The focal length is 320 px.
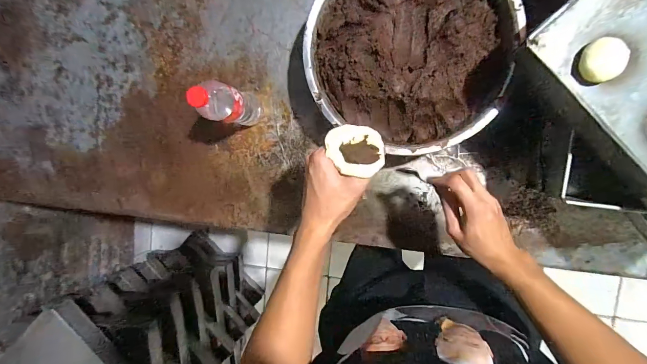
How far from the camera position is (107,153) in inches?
30.94

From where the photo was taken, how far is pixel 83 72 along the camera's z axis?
77.7cm

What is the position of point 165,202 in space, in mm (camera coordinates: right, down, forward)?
(-382, 49, 773)

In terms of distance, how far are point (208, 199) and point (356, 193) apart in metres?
0.477

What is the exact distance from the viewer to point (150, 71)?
0.752m

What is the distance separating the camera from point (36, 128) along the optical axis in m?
0.789

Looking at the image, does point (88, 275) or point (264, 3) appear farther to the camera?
point (88, 275)

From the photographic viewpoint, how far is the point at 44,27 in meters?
0.760

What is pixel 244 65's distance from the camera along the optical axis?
2.313 ft

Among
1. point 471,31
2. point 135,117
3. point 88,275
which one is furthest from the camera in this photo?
point 88,275

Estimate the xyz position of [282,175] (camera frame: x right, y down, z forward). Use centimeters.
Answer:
(-9.1, -1.5, 71.1)

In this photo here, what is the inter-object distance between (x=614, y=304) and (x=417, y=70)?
5.260 feet

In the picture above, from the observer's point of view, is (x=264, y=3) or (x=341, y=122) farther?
(x=264, y=3)

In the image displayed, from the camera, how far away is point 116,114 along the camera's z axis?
772mm

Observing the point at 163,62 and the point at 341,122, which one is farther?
the point at 163,62

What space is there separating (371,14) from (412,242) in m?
0.455

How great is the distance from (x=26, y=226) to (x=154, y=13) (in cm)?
90.2

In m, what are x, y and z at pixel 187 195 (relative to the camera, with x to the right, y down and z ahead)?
(-0.327, 0.031, 0.767)

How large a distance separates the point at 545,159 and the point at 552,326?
1.131 ft

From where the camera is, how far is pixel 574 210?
618mm

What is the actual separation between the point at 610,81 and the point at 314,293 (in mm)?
497

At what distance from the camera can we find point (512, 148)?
2.041ft

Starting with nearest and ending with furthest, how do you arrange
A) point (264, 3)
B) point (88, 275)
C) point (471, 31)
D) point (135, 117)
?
point (471, 31) → point (264, 3) → point (135, 117) → point (88, 275)
